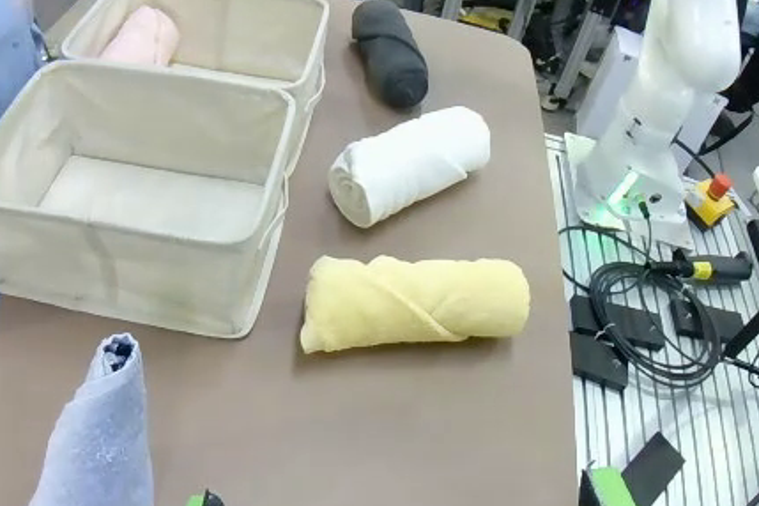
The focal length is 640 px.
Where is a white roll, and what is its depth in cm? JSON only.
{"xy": [409, 167], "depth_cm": 69.1}
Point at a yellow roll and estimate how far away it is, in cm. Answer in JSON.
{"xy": [413, 305], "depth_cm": 57.8}
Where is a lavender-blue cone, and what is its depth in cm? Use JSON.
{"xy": [92, 492], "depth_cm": 40.8}
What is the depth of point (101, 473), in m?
0.410
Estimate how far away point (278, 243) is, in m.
0.680
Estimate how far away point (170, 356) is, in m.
0.586
